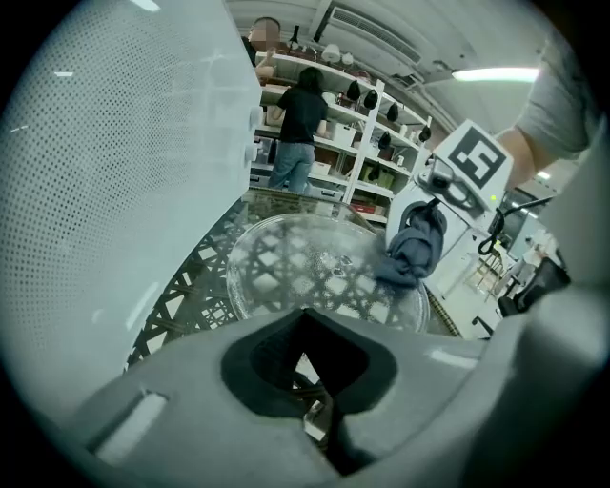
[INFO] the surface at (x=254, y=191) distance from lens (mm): 410
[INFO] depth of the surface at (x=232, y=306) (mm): 125
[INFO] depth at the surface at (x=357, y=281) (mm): 183
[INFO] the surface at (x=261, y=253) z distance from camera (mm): 194
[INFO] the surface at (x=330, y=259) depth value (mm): 211
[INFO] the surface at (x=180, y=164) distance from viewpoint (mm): 88
